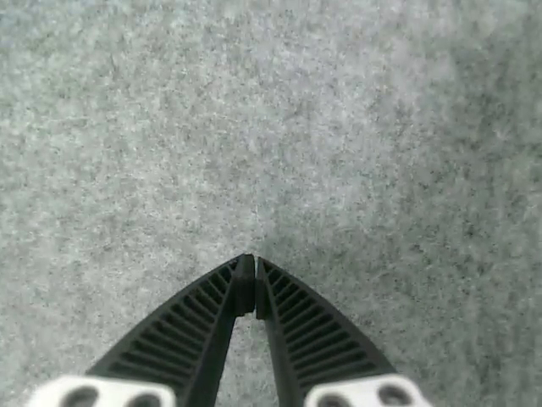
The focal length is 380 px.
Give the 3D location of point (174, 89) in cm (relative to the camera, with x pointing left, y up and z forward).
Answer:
(3.9, 4.2, 14.2)

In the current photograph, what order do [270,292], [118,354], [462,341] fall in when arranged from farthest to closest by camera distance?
[462,341]
[270,292]
[118,354]

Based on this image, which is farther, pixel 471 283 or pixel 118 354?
pixel 471 283

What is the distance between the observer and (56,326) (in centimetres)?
13.4

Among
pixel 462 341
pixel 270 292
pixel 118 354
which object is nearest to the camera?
pixel 118 354

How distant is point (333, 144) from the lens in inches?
5.38

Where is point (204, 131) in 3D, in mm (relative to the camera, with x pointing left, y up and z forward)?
(28, 26, 139)

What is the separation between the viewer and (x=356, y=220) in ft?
0.438

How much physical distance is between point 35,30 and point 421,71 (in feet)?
0.477

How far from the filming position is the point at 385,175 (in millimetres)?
135

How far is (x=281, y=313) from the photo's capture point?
0.327ft

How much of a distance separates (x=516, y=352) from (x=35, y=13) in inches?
8.42

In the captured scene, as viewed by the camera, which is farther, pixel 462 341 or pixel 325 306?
pixel 462 341

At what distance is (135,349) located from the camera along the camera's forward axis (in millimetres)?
82

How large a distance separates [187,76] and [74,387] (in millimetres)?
109

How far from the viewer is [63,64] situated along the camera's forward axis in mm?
144

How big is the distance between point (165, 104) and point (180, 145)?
0.054 feet

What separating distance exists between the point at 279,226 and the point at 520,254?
0.084 metres

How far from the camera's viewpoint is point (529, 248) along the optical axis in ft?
0.435

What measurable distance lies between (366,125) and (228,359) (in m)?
0.095

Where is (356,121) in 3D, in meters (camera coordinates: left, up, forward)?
(-0.027, 0.029, 0.137)

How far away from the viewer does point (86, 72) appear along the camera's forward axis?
14.3cm
